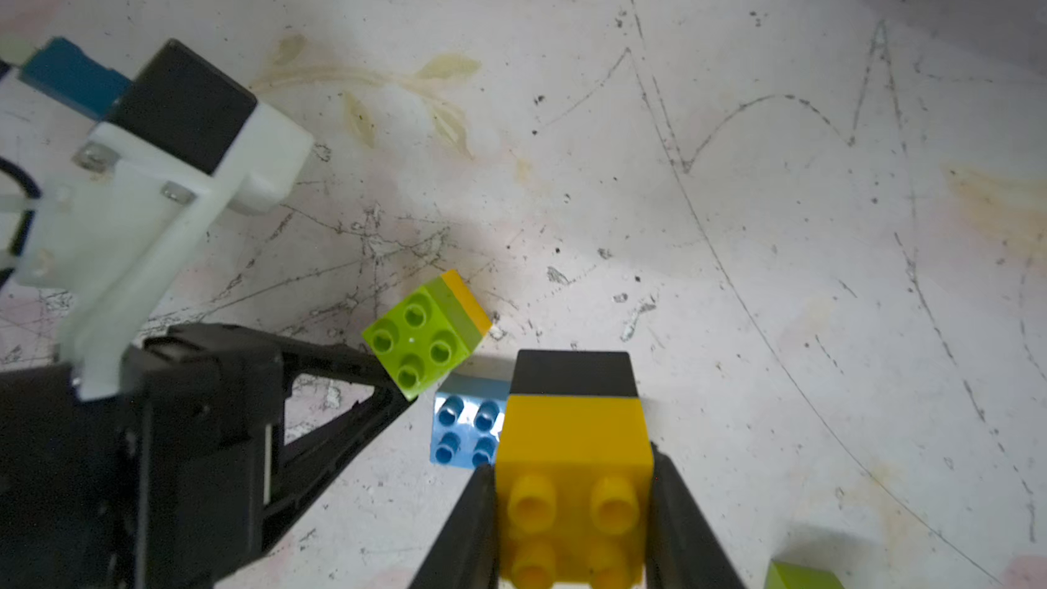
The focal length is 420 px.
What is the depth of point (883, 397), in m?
0.194
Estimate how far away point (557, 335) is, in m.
0.198
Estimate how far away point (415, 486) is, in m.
0.208
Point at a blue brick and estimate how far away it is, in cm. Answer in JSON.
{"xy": [469, 399], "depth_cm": 18.4}
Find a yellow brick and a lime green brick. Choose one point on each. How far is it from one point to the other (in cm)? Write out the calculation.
Yellow brick: pixel (573, 453), depth ≈ 8.4 cm
Lime green brick: pixel (420, 342), depth ≈ 16.1 cm
Offset across the image ≈ 5.8 cm
Depth offset = 16.1 − 8.4 = 7.7 cm
Straight-line distance = √(offset across the image² + depth offset²) = √(5.8² + 7.7²) = 9.6 cm
